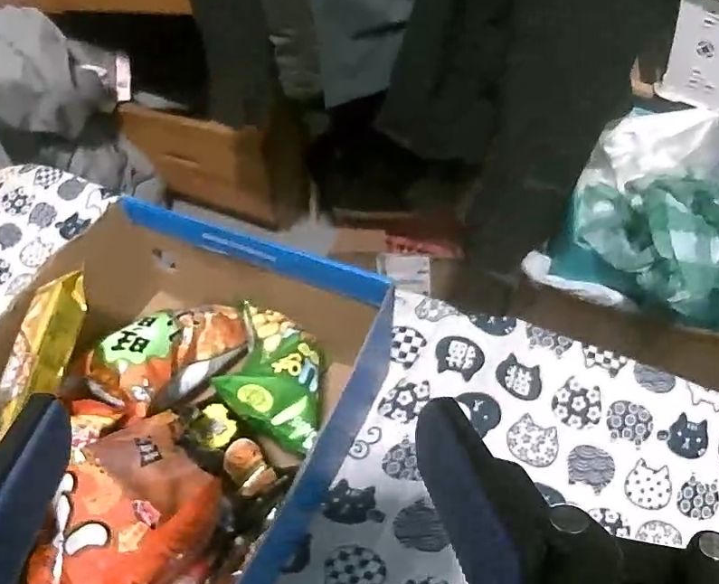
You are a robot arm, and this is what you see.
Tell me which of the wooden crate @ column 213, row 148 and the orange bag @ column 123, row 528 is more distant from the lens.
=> wooden crate
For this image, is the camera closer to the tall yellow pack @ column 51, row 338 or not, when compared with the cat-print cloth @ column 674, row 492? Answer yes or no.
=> yes
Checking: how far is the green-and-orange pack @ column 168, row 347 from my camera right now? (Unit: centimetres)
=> 35.6
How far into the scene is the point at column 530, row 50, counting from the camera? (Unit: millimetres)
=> 433
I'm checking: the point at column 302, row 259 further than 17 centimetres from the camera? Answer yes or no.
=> yes
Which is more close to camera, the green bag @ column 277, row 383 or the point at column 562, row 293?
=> green bag @ column 277, row 383
